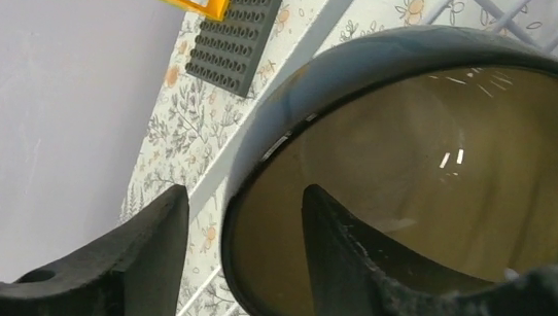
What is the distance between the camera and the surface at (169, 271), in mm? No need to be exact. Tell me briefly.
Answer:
114 mm.
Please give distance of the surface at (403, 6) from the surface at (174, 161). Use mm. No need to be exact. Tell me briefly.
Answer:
About 302 mm, straight-line.
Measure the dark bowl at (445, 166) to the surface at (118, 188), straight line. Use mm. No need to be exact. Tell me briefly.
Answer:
Around 550 mm, point to point.
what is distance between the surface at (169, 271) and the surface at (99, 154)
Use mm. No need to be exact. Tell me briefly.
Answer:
Estimated: 540 mm.
